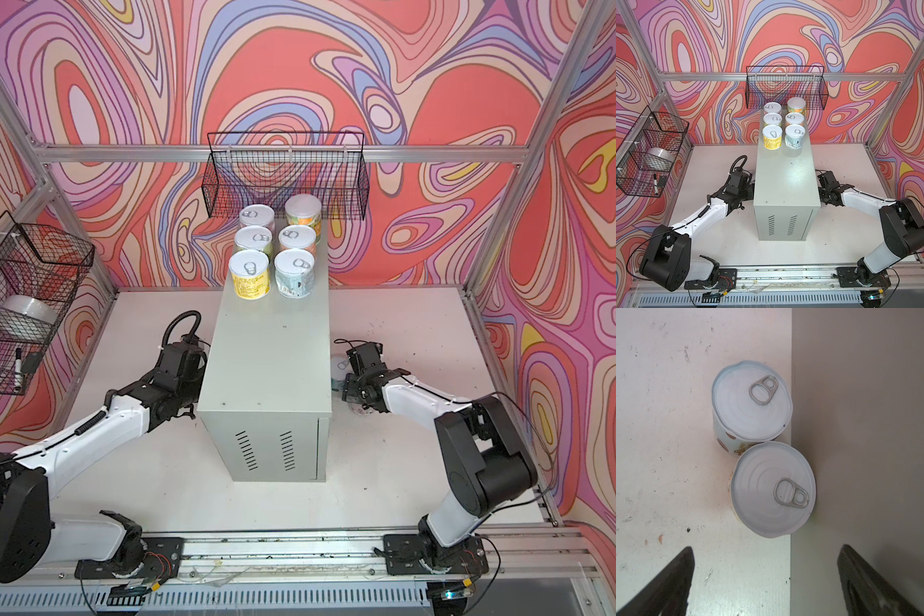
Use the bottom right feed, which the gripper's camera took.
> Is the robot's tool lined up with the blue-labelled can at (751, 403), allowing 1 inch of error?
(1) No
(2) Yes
(1)
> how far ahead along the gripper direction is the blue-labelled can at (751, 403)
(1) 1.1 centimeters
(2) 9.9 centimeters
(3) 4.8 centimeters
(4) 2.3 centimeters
(2)
